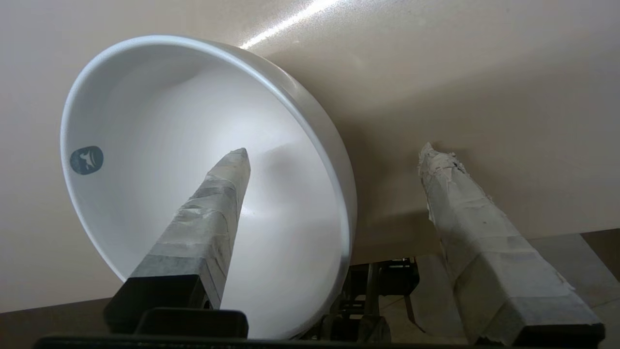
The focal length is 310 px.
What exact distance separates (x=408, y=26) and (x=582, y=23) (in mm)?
57

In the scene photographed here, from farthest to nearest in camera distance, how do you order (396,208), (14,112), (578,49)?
(14,112) → (396,208) → (578,49)

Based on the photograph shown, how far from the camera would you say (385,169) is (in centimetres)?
14.8

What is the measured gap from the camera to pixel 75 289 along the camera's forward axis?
0.270 m

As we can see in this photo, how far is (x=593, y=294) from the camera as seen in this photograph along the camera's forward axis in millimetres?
1009

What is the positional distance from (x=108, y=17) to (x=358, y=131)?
0.472 ft

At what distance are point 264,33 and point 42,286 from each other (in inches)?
12.54

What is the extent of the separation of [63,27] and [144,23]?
0.056 m

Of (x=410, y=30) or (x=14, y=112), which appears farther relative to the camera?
(x=14, y=112)

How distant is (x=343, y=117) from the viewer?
0.144 meters

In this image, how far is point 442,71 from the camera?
0.124 m

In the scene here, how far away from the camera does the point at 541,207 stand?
131mm

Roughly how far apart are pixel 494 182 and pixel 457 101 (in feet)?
0.130

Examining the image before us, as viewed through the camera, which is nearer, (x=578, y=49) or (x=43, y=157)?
(x=578, y=49)

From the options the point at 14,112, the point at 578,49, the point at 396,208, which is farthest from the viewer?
the point at 14,112

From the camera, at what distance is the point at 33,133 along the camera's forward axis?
214 mm

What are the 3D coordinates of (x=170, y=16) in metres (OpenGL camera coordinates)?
(-0.071, 0.079, -0.155)

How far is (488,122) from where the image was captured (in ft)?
0.412

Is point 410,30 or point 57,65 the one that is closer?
point 410,30

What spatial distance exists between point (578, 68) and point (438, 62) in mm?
47

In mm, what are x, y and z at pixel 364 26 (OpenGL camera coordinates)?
(21, 61, -128)

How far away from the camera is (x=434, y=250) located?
0.155 meters

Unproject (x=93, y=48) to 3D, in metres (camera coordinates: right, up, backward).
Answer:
(-0.123, 0.071, -0.174)
